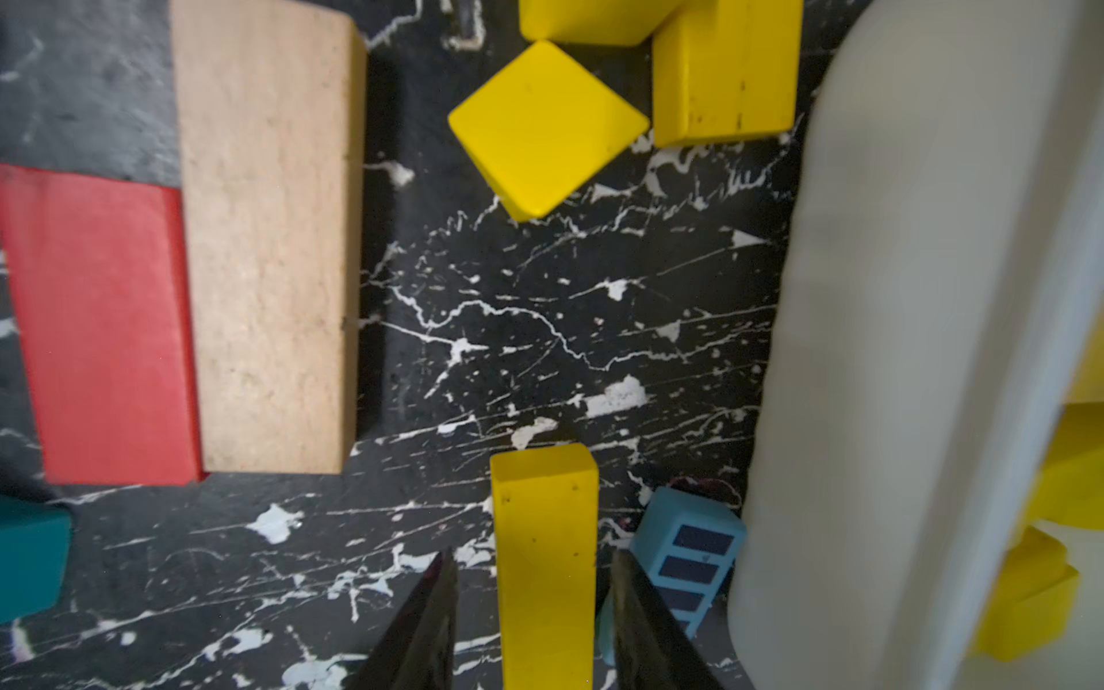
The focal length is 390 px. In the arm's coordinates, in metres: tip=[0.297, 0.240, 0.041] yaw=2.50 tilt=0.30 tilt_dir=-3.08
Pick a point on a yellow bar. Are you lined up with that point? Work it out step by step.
Yellow bar: at (726, 46)
Spot straight below the gripper: (527, 531)
Error right in the picture: about 0.043 m
Error up in the picture: about 0.112 m
Picture right, in the arm's axes = (cos(yaw), sin(yaw)) = (cos(2.50), sin(2.50)) = (-0.801, 0.598)
Picture up, in the arm's axes = (-sin(yaw), cos(yaw)) = (-0.598, -0.801)
Move = error right * picture right + error up * picture up = 0.043 * (-0.801, 0.598) + 0.112 * (-0.598, -0.801) = (-0.101, -0.064) m
New position = tip + move = (0.297, 0.240) + (-0.101, -0.064) = (0.196, 0.176) m
Length of the move = sqrt((-0.101)^2 + (-0.064)^2) = 0.120 m
Lined up (within 0.02 m)? 0.120 >= 0.02, so no
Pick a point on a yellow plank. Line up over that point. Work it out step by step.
Yellow plank: at (542, 482)
Spot straight below the gripper: (527, 531)
Error right in the picture: about 0.004 m
Error up in the picture: about 0.014 m
Picture right, in the arm's axes = (cos(yaw), sin(yaw)) = (cos(2.50), sin(2.50)) = (-0.801, 0.598)
Picture up, in the arm's axes = (-sin(yaw), cos(yaw)) = (-0.598, -0.801)
Move = error right * picture right + error up * picture up = 0.004 * (-0.801, 0.598) + 0.014 * (-0.598, -0.801) = (-0.012, -0.009) m
New position = tip + move = (0.297, 0.240) + (-0.012, -0.009) = (0.285, 0.231) m
Length of the move = sqrt((-0.012)^2 + (-0.009)^2) = 0.015 m
Lined up to begin with (within 0.02 m)? 0.015 < 0.02, so yes
